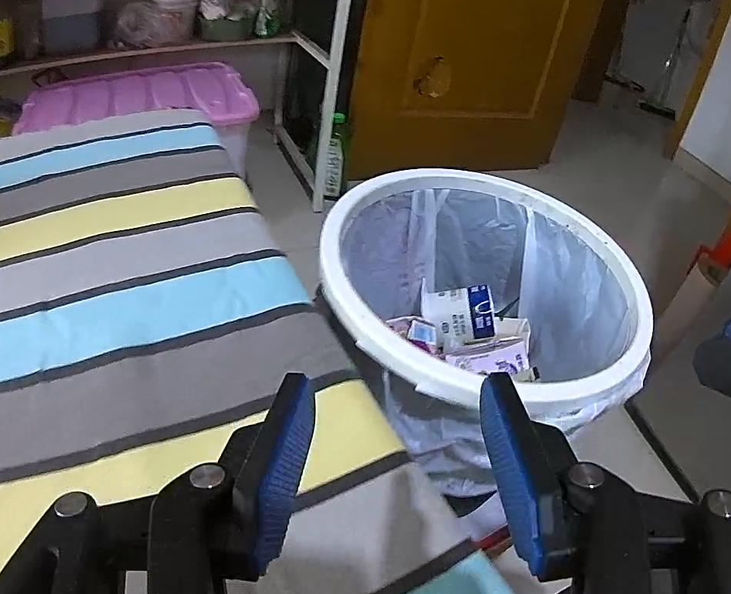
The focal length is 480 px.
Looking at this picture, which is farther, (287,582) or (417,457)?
(417,457)

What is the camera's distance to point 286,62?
4.240 feet

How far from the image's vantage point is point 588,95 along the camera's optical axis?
2.528 meters

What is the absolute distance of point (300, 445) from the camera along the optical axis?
4.21 inches

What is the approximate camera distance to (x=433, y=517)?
0.619ft

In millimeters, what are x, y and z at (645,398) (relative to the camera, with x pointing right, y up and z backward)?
(559, -216, -825)

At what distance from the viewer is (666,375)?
2.534ft

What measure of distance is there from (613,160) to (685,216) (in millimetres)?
456

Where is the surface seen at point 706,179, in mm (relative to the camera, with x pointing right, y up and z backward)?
(1785, 589, -1966)

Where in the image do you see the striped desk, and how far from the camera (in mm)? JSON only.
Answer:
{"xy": [44, 308], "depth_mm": 232}

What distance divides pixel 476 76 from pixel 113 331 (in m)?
1.302

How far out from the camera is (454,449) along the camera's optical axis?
0.261 metres

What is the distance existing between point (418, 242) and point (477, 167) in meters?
1.203

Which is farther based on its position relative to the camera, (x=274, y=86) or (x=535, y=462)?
(x=274, y=86)

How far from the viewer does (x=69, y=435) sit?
18.3 cm

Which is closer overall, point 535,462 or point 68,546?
point 68,546

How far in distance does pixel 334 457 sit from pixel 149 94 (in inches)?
38.23

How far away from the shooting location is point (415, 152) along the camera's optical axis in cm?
135.3
